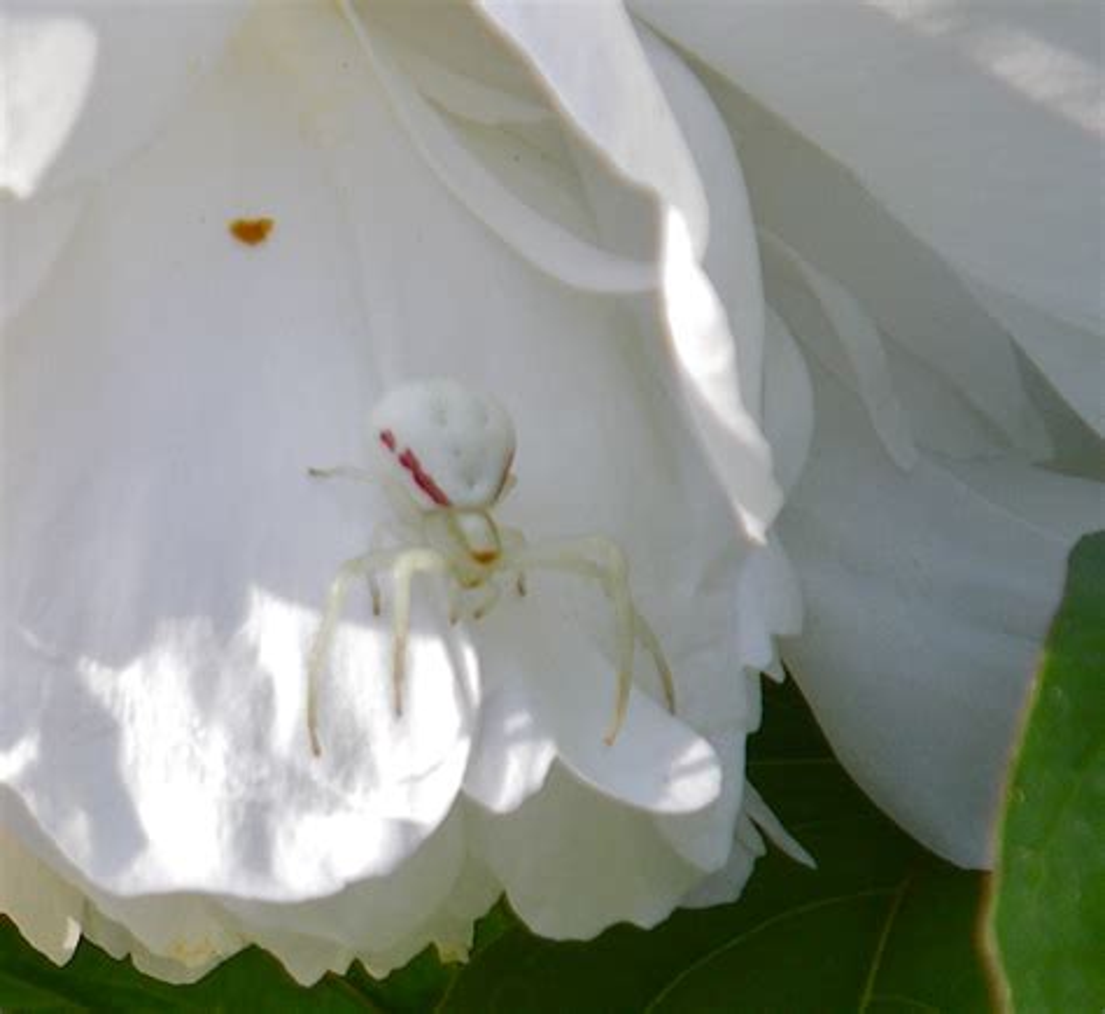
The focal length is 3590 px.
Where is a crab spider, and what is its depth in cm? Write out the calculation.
Position in the image: (462, 534)
Edges: (374, 432), (672, 707)
Size in the image = √((672 - 374)² + (707 - 432)²) = 405 px
Physical size ≈ 1.7 cm
Depth = focal length · physical size / size in the image = 3590 · 1.7 / 405 = 15.1 cm
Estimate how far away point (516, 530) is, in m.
0.154
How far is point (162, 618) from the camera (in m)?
0.150
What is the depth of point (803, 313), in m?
0.166
